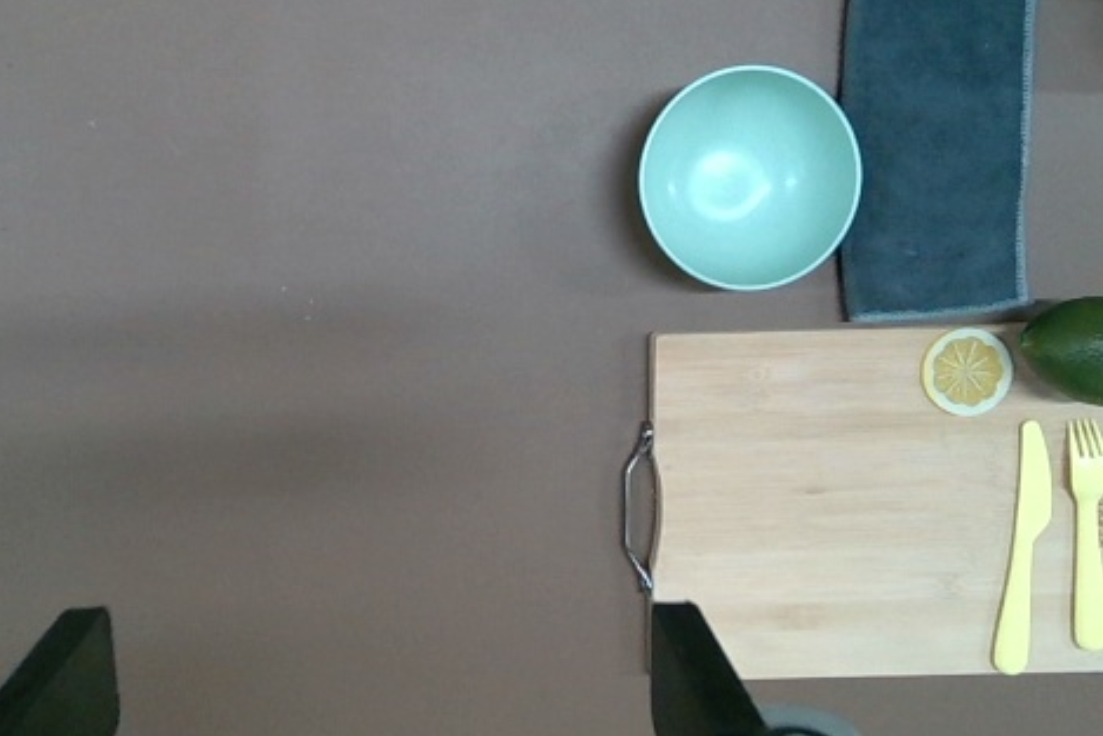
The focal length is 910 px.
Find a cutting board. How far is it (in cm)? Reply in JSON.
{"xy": [876, 497], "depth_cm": 60.0}
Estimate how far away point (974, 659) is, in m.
0.61
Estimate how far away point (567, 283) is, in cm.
59.9
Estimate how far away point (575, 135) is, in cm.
59.0
